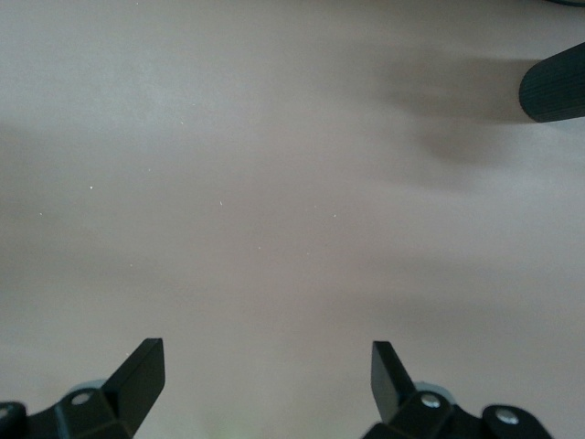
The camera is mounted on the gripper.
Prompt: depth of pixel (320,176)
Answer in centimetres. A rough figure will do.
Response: I'd say 58 centimetres.

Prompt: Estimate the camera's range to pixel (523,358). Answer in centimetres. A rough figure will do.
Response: I'd estimate 63 centimetres.

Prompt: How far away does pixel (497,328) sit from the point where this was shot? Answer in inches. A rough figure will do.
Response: The depth is 24 inches.

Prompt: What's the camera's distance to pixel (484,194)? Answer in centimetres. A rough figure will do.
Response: It's 58 centimetres away.

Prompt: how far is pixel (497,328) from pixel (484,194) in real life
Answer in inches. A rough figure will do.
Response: approx 10 inches

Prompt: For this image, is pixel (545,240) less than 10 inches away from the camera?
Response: no

